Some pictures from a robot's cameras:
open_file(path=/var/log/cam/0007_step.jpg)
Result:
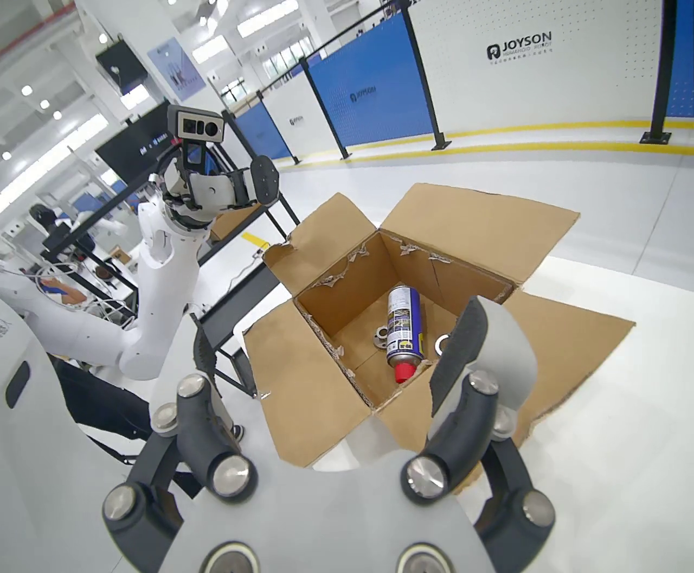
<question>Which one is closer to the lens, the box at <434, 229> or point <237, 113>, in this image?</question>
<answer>box at <434, 229></answer>
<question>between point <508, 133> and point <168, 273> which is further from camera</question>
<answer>point <508, 133></answer>
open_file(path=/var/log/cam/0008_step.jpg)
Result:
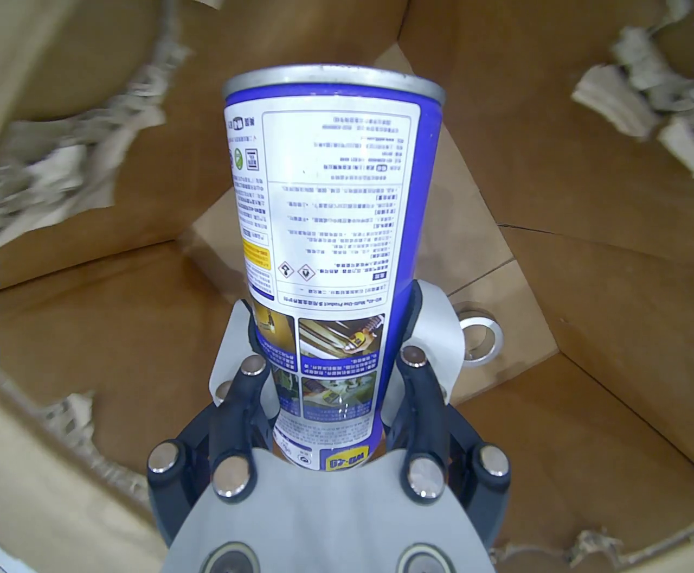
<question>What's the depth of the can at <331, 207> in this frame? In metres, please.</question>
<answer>0.06</answer>
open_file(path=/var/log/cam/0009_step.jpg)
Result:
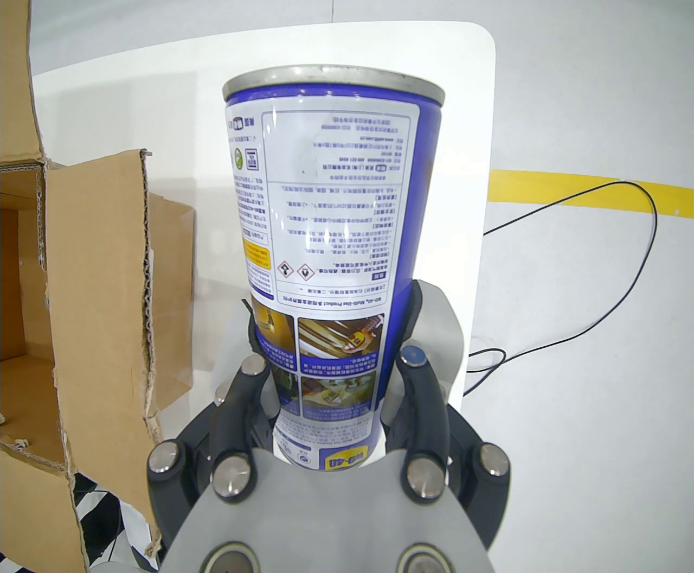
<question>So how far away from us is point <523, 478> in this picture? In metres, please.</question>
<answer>0.86</answer>
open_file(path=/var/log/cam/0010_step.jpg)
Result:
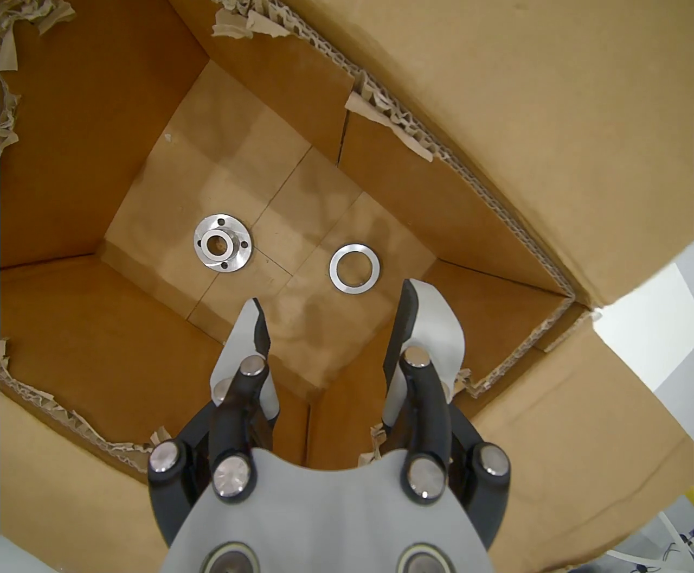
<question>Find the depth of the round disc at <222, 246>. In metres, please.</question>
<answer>0.27</answer>
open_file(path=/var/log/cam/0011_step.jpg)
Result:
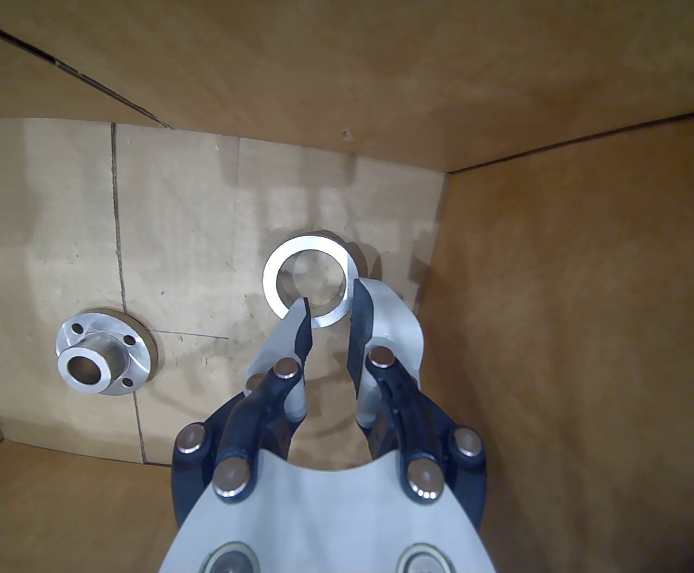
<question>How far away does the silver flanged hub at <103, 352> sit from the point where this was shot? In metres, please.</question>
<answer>0.14</answer>
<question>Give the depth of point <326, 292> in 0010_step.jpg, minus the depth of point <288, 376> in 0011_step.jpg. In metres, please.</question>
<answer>0.20</answer>
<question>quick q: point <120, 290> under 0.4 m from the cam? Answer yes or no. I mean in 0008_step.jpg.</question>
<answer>Yes.</answer>
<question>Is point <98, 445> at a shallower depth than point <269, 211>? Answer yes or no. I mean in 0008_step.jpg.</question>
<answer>No.</answer>
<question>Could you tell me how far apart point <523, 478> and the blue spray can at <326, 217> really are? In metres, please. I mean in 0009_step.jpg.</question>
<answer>1.19</answer>
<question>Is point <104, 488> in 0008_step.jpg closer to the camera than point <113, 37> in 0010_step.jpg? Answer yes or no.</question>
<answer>Yes.</answer>
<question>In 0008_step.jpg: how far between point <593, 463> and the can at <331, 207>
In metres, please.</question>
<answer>0.24</answer>
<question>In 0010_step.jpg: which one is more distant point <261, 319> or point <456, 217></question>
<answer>point <456, 217></answer>
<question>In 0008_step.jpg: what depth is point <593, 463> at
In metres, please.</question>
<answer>0.17</answer>
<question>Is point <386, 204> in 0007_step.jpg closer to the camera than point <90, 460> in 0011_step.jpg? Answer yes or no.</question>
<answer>No.</answer>
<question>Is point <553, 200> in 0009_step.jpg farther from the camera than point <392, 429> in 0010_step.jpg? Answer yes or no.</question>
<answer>Yes.</answer>
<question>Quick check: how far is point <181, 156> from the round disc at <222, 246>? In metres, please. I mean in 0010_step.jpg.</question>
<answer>0.09</answer>
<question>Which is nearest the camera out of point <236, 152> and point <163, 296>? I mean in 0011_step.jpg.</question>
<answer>point <236, 152></answer>
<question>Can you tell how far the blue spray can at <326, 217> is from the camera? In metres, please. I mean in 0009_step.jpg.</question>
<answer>0.07</answer>
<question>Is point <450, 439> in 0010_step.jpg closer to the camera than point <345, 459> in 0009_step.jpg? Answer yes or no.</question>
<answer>Yes.</answer>
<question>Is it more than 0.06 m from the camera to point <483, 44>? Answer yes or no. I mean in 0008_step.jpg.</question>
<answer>Yes.</answer>
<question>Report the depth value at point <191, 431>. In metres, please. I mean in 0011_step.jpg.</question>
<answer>0.07</answer>
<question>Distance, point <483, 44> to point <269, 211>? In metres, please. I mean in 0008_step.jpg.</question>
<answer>0.12</answer>
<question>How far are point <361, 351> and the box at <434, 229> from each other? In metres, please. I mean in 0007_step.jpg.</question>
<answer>0.29</answer>
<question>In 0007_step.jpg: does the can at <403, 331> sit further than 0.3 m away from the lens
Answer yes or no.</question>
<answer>Yes.</answer>
